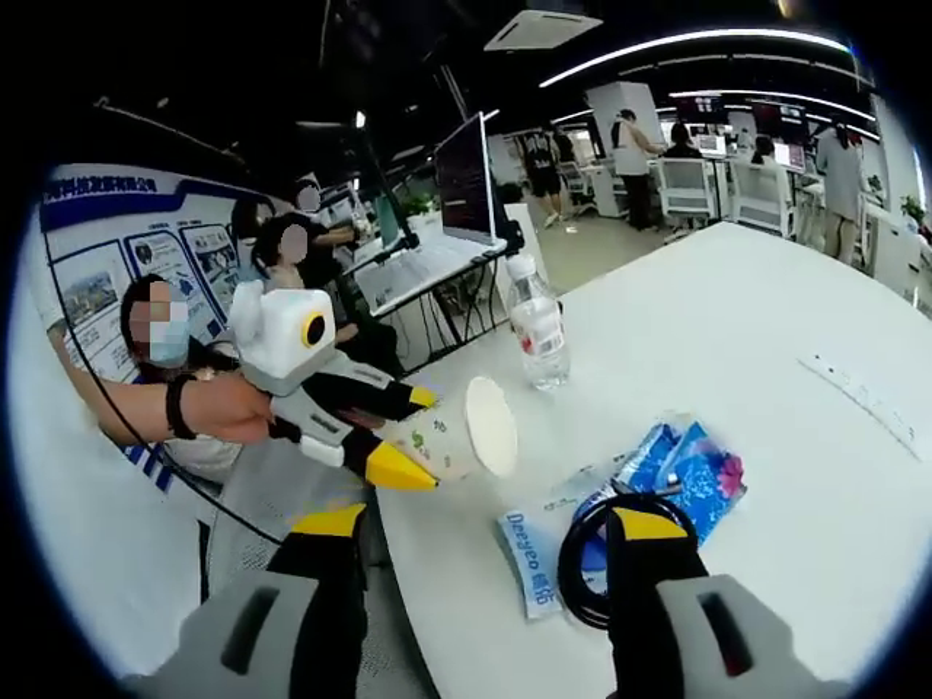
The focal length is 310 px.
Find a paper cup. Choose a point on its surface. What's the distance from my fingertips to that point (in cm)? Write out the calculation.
Where the fingertips would meet: pixel (505, 491), depth ≈ 12.8 cm
Paper cup: pixel (460, 437), depth ≈ 18.4 cm
Ahead = object depth − fingertip depth = 18.4 − 12.8 = 5.6 cm
Right of the fingertips ≈ -2.3 cm
Down from the fingertips ≈ -1.2 cm
Distance = √(ahead² + right² + down²) = √(5.6² + (-2.3)² + (-1.2)²) = 6.2 cm
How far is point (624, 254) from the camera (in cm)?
250.7
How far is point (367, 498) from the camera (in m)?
0.36
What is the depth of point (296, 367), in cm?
19.2
